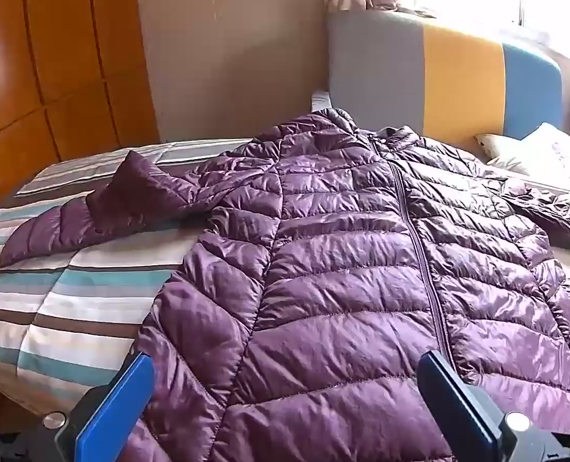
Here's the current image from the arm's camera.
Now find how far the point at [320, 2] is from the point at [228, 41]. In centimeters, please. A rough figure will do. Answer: Around 47 centimeters
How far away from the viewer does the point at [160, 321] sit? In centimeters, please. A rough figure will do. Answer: Around 18 centimeters
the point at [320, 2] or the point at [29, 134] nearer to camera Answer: The point at [29, 134]
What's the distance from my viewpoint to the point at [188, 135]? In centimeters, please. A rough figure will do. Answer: Around 163 centimeters
